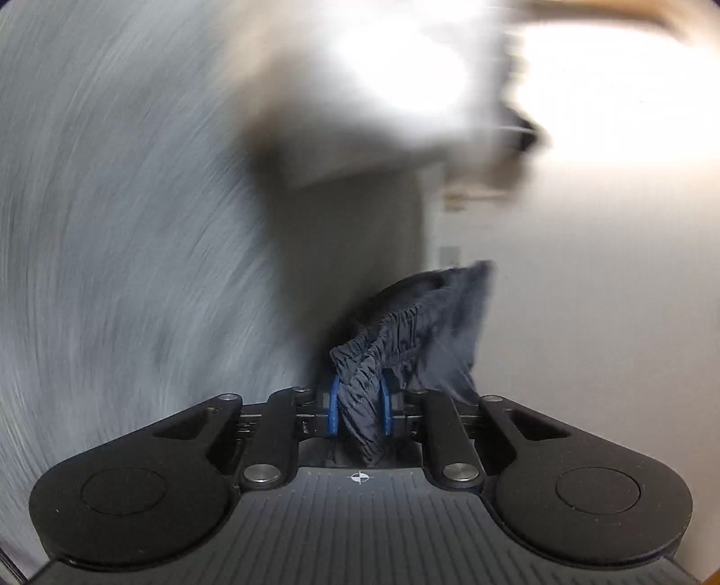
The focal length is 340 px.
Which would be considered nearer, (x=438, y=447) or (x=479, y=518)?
(x=479, y=518)

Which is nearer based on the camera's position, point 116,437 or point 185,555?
point 185,555

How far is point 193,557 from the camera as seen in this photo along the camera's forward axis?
0.118 feet

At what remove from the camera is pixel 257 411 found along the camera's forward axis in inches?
3.40

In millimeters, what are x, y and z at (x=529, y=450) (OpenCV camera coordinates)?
(37, 35, 63)

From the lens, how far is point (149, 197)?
0.07 metres

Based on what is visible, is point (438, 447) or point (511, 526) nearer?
point (511, 526)

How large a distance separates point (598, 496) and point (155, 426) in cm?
10.2

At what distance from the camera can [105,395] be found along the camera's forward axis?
58 millimetres

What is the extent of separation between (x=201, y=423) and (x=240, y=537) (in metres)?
0.04

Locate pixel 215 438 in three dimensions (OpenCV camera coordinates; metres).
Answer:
(-0.036, 0.034, 0.069)

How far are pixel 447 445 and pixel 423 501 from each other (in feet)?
0.06

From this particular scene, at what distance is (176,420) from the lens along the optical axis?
0.07 meters

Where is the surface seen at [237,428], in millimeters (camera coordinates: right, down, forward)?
(-35, 36, 81)

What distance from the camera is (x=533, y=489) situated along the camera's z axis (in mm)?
51

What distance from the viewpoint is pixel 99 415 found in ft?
0.18

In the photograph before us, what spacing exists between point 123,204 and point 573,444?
4.70 inches

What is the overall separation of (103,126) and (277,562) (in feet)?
0.30

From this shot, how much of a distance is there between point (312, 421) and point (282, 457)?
0.03 metres

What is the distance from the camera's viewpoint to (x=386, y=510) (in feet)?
0.17

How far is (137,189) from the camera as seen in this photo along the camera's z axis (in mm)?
62
